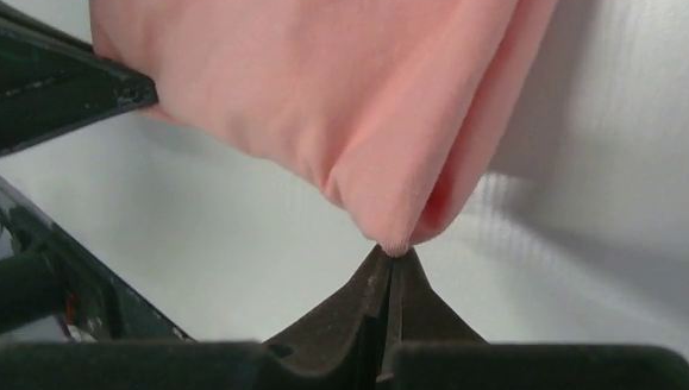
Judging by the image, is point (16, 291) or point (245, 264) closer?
point (245, 264)

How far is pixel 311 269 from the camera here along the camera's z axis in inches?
9.44

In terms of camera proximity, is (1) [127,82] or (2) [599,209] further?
(1) [127,82]

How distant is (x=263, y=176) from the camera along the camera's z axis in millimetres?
245

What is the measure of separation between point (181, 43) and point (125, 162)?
0.150m

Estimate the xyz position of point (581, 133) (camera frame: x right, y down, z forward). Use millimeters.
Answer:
(64, -17, 133)

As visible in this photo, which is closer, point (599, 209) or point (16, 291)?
point (599, 209)

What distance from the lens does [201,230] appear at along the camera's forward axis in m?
0.303

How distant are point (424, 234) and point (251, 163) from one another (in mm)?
127

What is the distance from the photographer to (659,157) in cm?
12.0

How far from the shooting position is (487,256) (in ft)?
0.547

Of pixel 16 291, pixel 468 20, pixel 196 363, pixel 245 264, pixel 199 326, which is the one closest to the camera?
pixel 196 363

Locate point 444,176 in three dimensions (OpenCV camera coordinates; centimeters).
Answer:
(2.7, -0.5, 13.7)

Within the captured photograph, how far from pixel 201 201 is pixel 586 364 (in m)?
0.279

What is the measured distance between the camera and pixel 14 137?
0.253 meters

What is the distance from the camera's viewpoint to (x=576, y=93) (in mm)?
131

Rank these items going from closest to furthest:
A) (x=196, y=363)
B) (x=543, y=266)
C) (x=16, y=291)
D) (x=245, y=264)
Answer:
(x=196, y=363), (x=543, y=266), (x=245, y=264), (x=16, y=291)

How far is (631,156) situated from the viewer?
125mm

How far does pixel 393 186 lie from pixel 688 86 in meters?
0.076

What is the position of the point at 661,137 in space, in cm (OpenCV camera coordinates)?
(7.9, -1.4, 11.9)

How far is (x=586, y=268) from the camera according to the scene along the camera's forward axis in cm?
14.2

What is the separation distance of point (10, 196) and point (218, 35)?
0.462m
